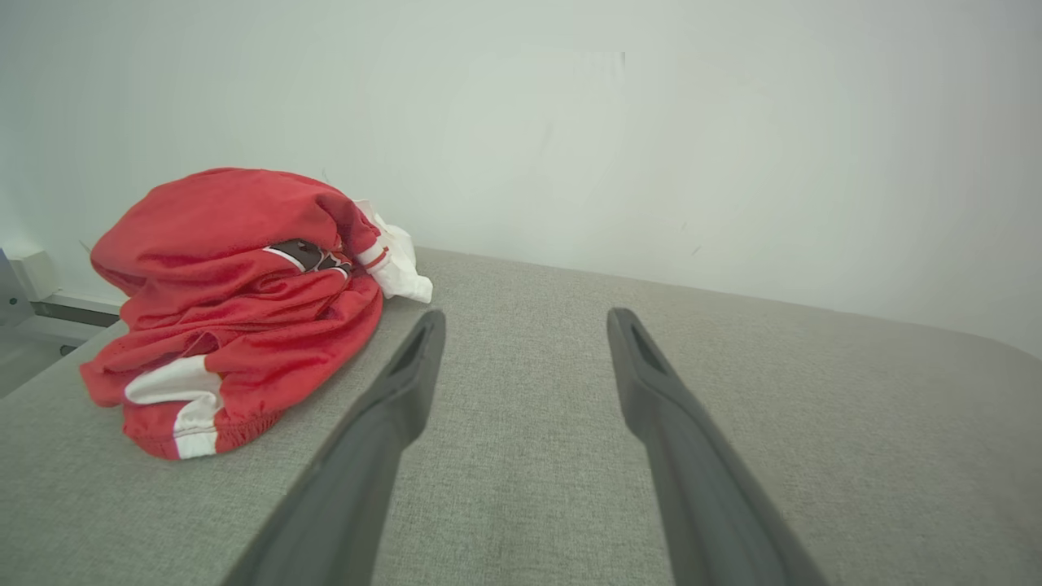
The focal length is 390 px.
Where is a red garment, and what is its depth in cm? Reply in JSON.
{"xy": [229, 253], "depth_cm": 22.4}
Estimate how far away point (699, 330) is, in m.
0.380
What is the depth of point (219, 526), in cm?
18.1
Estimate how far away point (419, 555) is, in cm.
18.4
